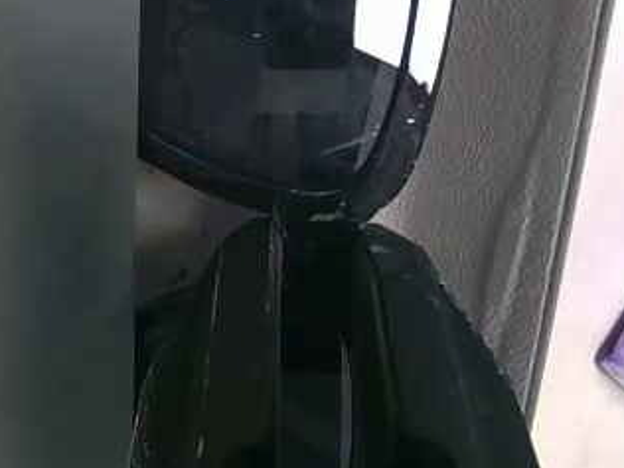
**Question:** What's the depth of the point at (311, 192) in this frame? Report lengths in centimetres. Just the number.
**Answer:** 11.5

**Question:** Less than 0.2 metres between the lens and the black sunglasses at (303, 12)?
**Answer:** yes

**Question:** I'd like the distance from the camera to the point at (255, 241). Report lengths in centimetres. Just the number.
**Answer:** 11.2

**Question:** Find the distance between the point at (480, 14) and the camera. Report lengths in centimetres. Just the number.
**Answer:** 13.1

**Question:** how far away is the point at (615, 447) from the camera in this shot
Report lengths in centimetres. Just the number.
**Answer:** 27.2

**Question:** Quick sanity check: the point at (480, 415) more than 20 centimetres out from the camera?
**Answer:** no

